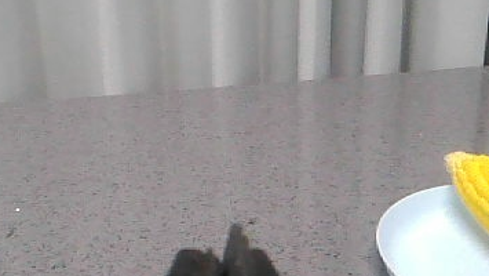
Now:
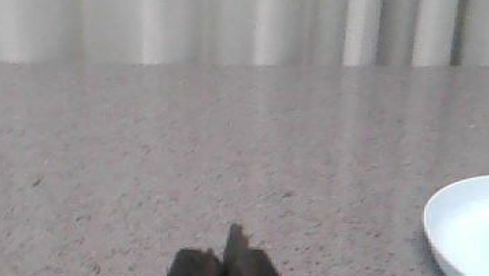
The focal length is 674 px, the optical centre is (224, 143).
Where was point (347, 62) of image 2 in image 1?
[302, 77]
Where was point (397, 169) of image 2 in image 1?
[352, 185]
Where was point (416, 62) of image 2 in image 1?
[368, 71]
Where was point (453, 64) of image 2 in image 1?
[403, 70]
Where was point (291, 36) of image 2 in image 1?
[246, 56]
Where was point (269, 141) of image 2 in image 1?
[231, 167]
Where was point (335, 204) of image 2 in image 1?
[296, 228]
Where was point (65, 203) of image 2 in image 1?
[39, 252]
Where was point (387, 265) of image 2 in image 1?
out of view
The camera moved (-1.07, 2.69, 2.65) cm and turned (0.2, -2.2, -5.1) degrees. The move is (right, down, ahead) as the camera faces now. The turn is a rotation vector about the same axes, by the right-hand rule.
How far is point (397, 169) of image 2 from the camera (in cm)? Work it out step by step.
Match in image 1: (352, 185)
Lens distortion: small
With the camera's turn undone = (352, 185) rotated by (-0.2, 2.2, 5.1) degrees = (375, 200)
Disparity in y = 200 - 169 = 31 px
Pixels from centre = 200 - 143 = 57 px
Depth = (focal length * move down - pixels from centre * move ahead) / disparity = (674 * 2.69 - 57 * 2.65) / 31 = (1813.06 - 151.05) / 31 = 1662.01 / 31 = 53.6 cm
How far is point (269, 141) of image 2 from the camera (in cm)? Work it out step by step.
Match in image 1: (231, 167)
Lens distortion: small
With the camera's turn undone = (231, 167) rotated by (-0.2, 2.2, 5.1) degrees = (255, 171)
Disparity in y = 171 - 141 = 30 px
Pixels from centre = 171 - 143 = 28 px
Depth = (focal length * move down - pixels from centre * move ahead) / disparity = (674 * 2.69 - 28 * 2.65) / 30 = (1813.06 - 74.2) / 30 = 1738.86 / 30 = 58.0 cm
